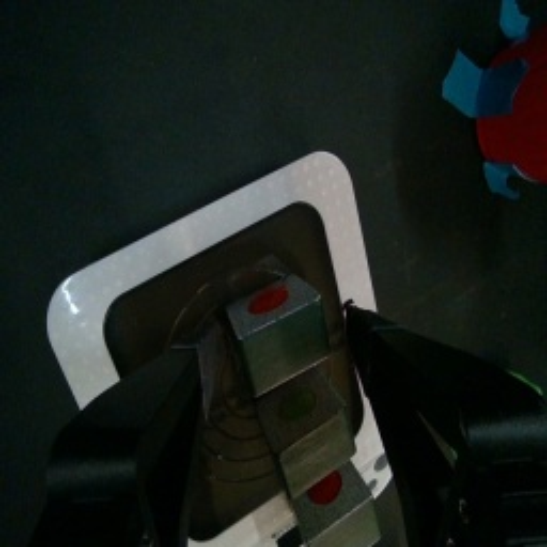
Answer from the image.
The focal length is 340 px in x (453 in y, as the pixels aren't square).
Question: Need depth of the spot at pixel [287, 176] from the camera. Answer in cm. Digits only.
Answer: 15.0

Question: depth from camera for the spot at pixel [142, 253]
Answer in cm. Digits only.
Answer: 13.7

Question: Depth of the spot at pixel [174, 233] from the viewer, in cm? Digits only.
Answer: 13.9

